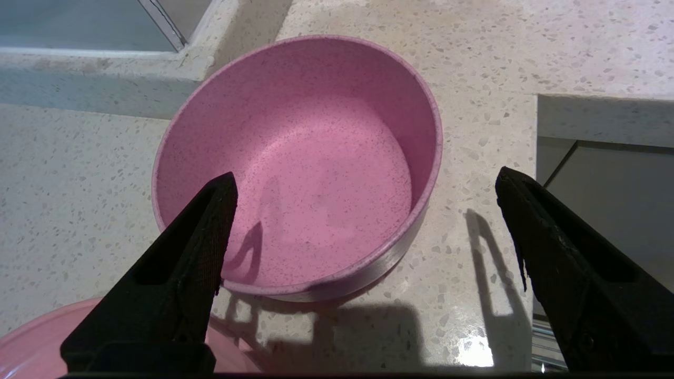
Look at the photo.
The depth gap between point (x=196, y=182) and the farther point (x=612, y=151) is 4.8 cm.
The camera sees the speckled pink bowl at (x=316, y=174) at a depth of 19.0 cm.
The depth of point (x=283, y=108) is 19.4 cm.
